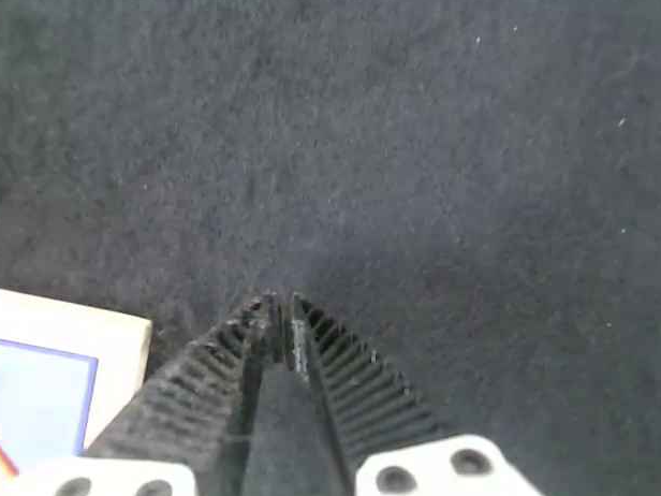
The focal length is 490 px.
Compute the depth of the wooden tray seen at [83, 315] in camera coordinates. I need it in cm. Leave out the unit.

13.0

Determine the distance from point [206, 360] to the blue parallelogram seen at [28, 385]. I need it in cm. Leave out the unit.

6.4

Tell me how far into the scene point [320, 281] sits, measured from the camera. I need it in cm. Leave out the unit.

13.8

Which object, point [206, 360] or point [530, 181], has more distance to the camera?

point [530, 181]

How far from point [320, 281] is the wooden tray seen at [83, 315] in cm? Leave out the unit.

6.4

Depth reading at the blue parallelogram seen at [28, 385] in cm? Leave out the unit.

13.1

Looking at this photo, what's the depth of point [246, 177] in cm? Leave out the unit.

13.5

